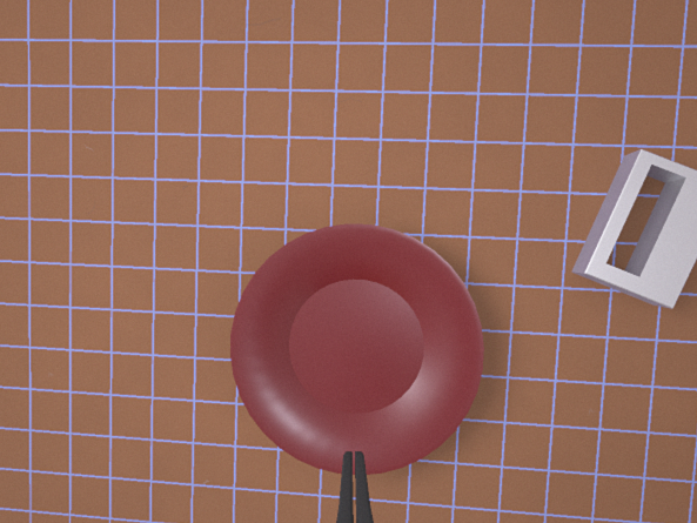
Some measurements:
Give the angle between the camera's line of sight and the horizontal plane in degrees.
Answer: 85
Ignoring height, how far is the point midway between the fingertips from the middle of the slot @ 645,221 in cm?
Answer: 16.7
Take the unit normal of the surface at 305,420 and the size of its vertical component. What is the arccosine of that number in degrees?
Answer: 22
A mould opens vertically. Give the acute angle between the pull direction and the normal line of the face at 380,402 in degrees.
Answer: 1
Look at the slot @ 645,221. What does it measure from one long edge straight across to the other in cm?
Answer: 1.9
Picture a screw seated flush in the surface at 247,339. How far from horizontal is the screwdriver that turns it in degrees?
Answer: 70
